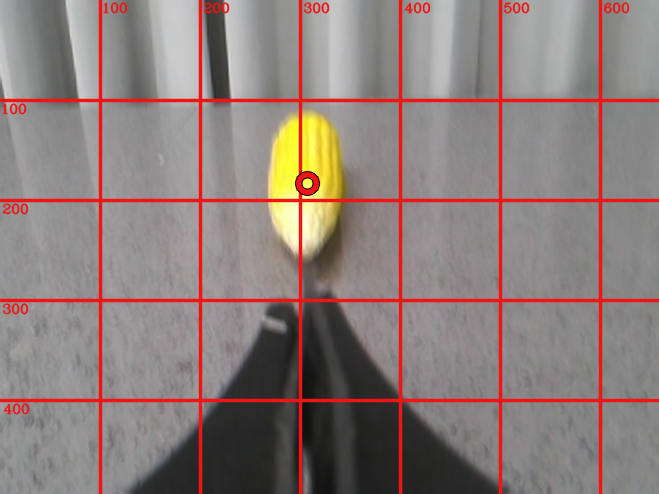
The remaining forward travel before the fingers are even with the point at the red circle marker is 10.1 in.
